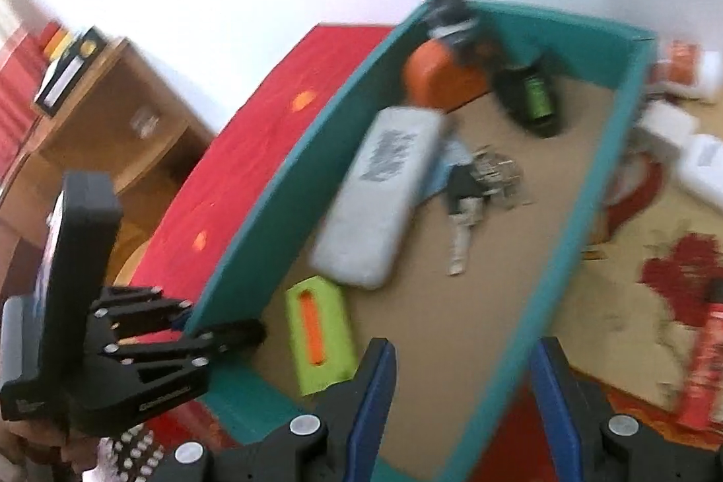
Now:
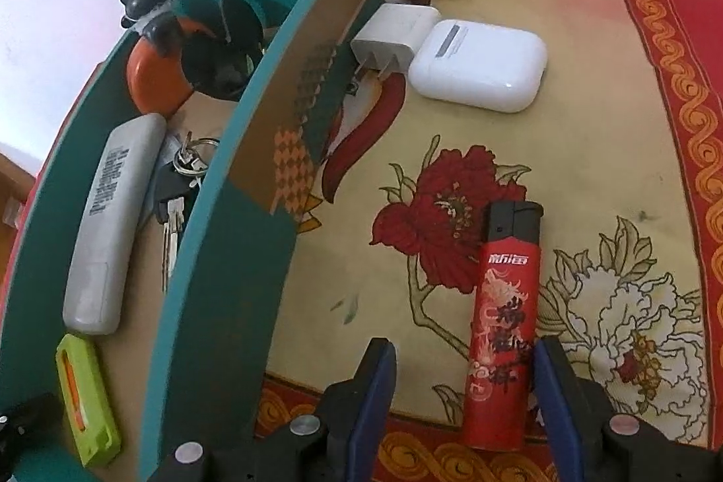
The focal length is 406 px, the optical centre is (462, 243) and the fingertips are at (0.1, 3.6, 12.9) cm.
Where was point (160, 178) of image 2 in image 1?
[451, 174]
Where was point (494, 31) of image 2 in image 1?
out of view
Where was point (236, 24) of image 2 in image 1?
[548, 73]
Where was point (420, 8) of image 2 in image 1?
[682, 114]
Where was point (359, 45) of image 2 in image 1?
[643, 132]
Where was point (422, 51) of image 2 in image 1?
[688, 156]
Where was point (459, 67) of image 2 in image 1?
[709, 176]
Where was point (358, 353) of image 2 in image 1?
[618, 353]
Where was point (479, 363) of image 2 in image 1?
[697, 374]
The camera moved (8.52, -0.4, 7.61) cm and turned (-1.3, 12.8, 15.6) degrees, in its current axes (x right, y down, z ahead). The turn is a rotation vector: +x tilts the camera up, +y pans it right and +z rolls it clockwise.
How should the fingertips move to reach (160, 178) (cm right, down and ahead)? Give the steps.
In image 1: (451, 174)
Lens distortion: too large to triangulate
Depth: about 16.4 cm
Right of the camera: about -15.5 cm
Down from the camera: about -3.3 cm
From the fingertips = (right, down, depth) - fingertips = (-15.5, -3.3, 16.4) - (0.1, 3.6, 12.9) = (-15.6, -6.9, 3.5) cm
Between the fingers? no
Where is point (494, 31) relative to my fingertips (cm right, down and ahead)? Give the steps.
In image 1: out of view, so can't triangulate
Depth: about 15.9 cm
Right of the camera: about 1.4 cm
Down from the camera: about -9.2 cm
From the fingertips = (right, down, depth) - fingertips = (1.4, -9.2, 15.9) - (0.1, 3.6, 12.9) = (1.3, -12.8, 3.0) cm
Between the fingers? no
